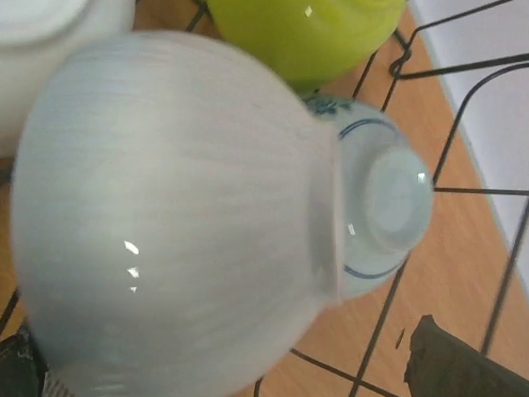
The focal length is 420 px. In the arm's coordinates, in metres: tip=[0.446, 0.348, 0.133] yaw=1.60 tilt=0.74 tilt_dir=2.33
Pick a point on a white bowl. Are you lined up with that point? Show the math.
White bowl: at (387, 180)
Where the gripper would land if lowered straight down: (224, 355)
Error right in the image ≈ 0.110 m
Error up in the image ≈ 0.048 m
Image right, in the arm's axes = (cos(yaw), sin(yaw)) = (cos(1.60), sin(1.60)) = (-0.029, 1.000)
Image up, in the arm's axes = (-sin(yaw), cos(yaw)) = (-1.000, -0.029)
Move = error right × image right + error up × image up = 0.110 × (-0.029, 1.000) + 0.048 × (-1.000, -0.029) = (-0.051, 0.109) m
Goal = tip + move = (0.446, 0.348) + (-0.051, 0.109) = (0.395, 0.457) m
Length of the move = √((-0.051)² + 0.109²) = 0.120 m
Lined up (within 0.02 m)? 0.120 ≥ 0.02, so no
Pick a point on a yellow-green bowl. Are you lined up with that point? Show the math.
Yellow-green bowl: at (311, 13)
Where the gripper would land if lowered straight down: (224, 355)
Error right in the image ≈ 0.079 m
Error up in the image ≈ 0.120 m
Image right, in the arm's axes = (cos(yaw), sin(yaw)) = (cos(1.60), sin(1.60)) = (-0.029, 1.000)
Image up, in the arm's axes = (-sin(yaw), cos(yaw)) = (-1.000, -0.029)
Move = error right × image right + error up × image up = 0.079 × (-0.029, 1.000) + 0.120 × (-1.000, -0.029) = (-0.122, 0.076) m
Goal = tip + move = (0.446, 0.348) + (-0.122, 0.076) = (0.324, 0.424) m
Length of the move = √((-0.122)² + 0.076²) = 0.144 m
Lined up (within 0.02 m)? 0.144 ≥ 0.02, so no
